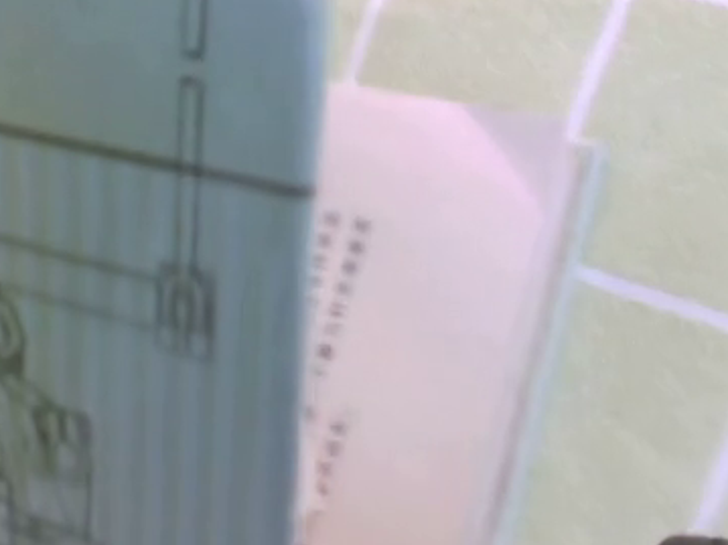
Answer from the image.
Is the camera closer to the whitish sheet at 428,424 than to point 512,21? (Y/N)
Y
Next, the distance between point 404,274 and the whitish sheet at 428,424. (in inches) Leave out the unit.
1.1
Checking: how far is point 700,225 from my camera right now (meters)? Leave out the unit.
0.226
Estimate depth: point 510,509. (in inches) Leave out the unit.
8.6
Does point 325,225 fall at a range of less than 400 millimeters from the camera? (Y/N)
Y
